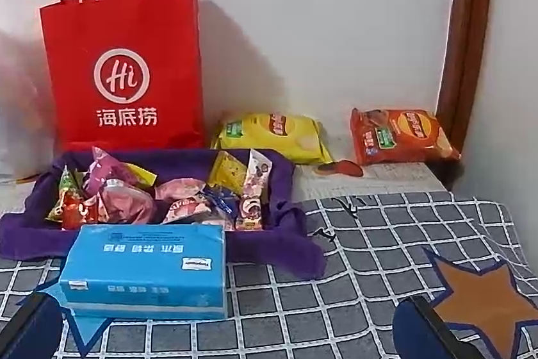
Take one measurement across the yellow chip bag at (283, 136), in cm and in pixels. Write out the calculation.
Physical size ≈ 16.7 cm
Edge pixels: (222, 125), (323, 144)
Apparent size = √((323 - 222)² + (144 - 125)²) = 103 px
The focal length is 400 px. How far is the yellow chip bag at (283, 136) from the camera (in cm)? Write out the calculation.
Depth = focal length × physical size / apparent size = 400 × 16.7 / 103 = 64.9 cm
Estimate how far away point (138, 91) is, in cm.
55.7
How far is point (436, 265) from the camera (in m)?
0.41
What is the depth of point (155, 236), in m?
0.38
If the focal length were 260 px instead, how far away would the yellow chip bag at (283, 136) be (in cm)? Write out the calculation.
Depth = focal length × physical size / apparent size = 260 × 16.7 / 103 = 42.2 cm
